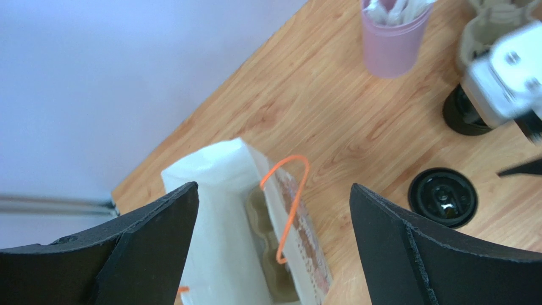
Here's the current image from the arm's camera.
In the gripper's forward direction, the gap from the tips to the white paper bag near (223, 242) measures 8.1 centimetres.
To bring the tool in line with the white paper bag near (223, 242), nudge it left.
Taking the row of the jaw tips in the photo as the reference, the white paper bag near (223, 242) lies below it.
